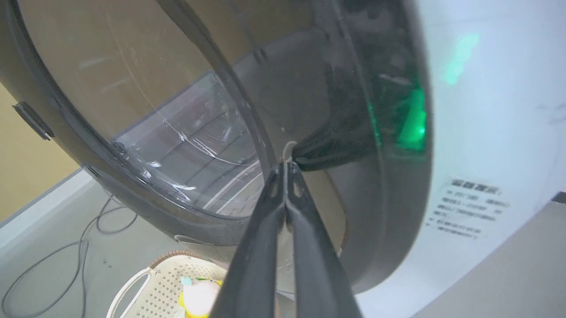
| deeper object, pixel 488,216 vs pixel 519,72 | pixel 488,216 |
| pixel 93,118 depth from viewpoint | 30 cm |
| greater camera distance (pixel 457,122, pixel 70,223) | pixel 70,223 |
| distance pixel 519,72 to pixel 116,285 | 85 cm |
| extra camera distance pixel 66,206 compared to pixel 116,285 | 26 cm |
